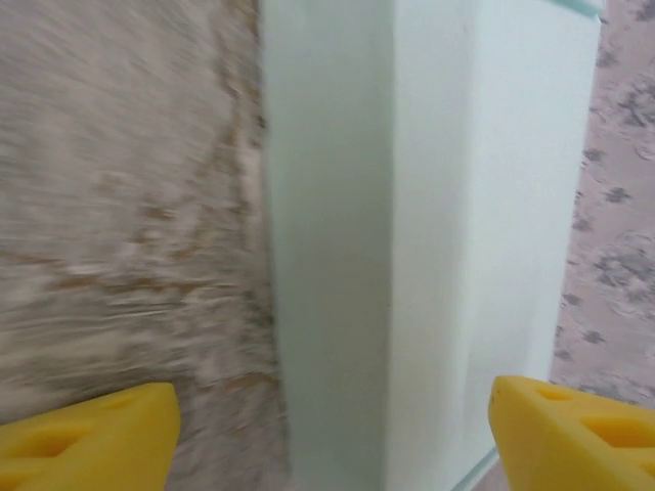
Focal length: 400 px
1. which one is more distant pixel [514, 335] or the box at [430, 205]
Pixel [514, 335]
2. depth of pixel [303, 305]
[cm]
10.5 cm
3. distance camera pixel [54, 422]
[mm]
71 mm
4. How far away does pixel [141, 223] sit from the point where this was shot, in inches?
3.4 in
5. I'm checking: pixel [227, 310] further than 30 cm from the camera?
No
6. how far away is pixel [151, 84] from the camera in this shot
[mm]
82 mm
